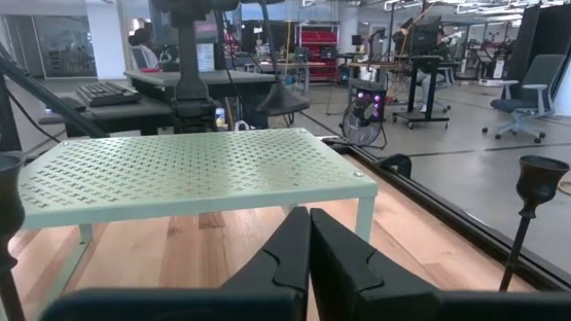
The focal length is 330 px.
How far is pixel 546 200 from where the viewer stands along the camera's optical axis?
0.817 feet

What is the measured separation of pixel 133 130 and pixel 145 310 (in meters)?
1.066

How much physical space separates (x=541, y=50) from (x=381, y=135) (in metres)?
2.535

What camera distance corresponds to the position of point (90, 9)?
355.5 cm

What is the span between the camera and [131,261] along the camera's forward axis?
0.396 meters

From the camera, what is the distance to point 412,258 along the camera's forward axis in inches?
16.38

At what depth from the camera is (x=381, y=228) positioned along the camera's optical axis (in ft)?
1.581

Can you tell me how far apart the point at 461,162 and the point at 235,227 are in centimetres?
370.6

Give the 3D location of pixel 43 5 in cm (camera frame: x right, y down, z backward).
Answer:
(-255.8, -163.7, -345.9)

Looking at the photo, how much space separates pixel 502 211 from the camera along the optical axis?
2579 mm

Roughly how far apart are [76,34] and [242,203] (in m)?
4.291

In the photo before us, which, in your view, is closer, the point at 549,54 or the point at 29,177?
the point at 29,177

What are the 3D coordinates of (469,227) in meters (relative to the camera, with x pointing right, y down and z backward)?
(0.253, 0.093, -0.460)

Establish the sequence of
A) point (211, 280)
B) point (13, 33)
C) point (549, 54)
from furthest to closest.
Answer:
point (549, 54)
point (13, 33)
point (211, 280)

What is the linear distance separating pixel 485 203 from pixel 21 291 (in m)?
3.034

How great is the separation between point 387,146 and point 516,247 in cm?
395.6

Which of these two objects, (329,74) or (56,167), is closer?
(56,167)

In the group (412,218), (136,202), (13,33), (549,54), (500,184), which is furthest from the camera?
(549,54)

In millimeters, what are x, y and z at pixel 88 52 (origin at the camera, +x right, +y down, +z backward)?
(-2215, -1211, -3698)

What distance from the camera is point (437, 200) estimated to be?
1.781ft

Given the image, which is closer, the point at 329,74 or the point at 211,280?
the point at 211,280

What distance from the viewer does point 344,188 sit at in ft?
0.915

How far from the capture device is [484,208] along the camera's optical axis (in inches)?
103.46
